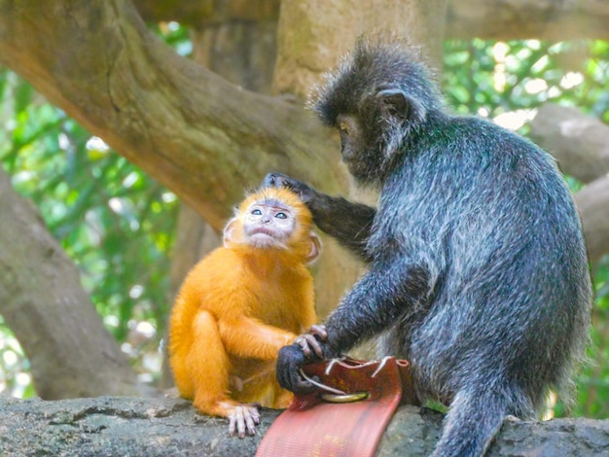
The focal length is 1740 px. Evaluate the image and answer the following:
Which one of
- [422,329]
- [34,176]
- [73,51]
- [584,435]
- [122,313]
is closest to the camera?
[584,435]

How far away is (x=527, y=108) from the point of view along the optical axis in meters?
13.7

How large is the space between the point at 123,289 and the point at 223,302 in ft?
23.5

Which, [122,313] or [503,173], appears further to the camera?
[122,313]

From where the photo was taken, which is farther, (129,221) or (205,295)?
(129,221)

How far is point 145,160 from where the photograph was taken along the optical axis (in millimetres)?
9398

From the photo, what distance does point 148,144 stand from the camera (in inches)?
360

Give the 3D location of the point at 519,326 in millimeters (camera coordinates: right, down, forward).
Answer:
(753, 342, 6082)

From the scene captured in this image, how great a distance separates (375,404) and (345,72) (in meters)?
1.85

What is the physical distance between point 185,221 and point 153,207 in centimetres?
225

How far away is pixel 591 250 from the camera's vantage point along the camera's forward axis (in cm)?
1144

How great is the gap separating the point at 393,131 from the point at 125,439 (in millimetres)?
1789

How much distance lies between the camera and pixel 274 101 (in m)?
9.76

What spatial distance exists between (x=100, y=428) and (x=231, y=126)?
344cm

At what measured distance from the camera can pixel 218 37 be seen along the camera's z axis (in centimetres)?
1174

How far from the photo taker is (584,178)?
12.6 m

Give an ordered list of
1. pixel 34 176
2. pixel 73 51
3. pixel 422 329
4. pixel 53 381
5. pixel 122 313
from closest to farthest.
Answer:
pixel 422 329, pixel 73 51, pixel 53 381, pixel 122 313, pixel 34 176

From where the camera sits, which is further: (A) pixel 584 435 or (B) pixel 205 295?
(B) pixel 205 295

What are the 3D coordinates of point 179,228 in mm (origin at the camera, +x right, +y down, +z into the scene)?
(-897, -3, 12492)

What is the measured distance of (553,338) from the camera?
620 cm

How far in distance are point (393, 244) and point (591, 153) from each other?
5940 millimetres

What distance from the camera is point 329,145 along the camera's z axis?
31.9ft

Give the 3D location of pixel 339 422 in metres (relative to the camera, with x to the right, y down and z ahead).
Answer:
(0.12, 0.65, 5.87)
